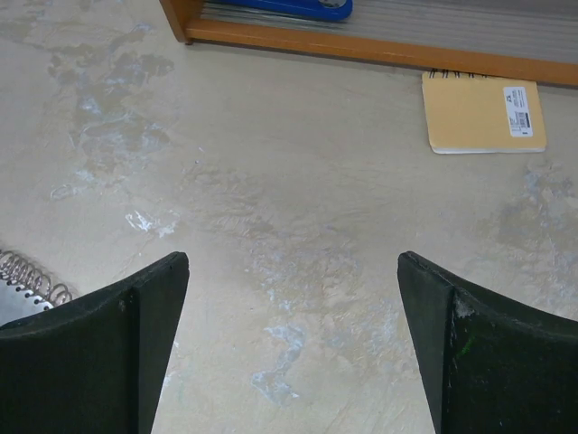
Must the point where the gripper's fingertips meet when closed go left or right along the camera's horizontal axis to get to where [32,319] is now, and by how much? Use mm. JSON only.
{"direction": "left", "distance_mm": 60}

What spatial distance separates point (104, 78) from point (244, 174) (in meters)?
0.179

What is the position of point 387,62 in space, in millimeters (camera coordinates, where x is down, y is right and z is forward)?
(-156, 91, 347)

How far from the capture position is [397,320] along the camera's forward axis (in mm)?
280

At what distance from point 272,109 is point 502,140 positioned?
21.1cm

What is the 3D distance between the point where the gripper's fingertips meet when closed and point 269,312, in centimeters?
14.6

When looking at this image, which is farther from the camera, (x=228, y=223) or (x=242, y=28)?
(x=242, y=28)

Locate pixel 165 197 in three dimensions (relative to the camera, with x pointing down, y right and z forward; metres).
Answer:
(-0.021, -0.114, 0.312)

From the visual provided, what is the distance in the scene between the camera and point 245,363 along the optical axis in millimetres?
272

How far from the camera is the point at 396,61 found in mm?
333

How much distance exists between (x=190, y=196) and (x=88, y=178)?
3.78 inches

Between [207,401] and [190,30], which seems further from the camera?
[190,30]

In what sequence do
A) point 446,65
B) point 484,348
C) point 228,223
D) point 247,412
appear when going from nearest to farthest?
point 484,348
point 247,412
point 228,223
point 446,65

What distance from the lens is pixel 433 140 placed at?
1.036 ft

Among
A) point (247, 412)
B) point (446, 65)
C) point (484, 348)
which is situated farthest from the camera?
point (446, 65)

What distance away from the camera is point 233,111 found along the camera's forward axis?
0.336 meters

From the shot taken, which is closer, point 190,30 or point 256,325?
point 256,325

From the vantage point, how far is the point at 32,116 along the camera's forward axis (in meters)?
0.338

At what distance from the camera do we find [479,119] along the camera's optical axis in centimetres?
31.9

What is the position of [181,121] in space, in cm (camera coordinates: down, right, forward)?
(-9.4, -10.8, 33.4)

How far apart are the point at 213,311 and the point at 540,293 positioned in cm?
26.4

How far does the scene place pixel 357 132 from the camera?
327mm

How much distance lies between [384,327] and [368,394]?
0.051m

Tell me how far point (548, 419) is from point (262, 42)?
351 millimetres

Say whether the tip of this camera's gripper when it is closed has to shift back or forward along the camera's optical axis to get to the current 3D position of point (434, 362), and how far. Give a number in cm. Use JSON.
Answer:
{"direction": "back", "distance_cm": 3.8}

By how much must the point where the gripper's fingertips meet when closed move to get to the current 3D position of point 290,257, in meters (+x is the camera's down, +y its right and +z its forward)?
(0.014, -0.003, 0.146)

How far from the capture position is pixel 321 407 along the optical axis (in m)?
0.263
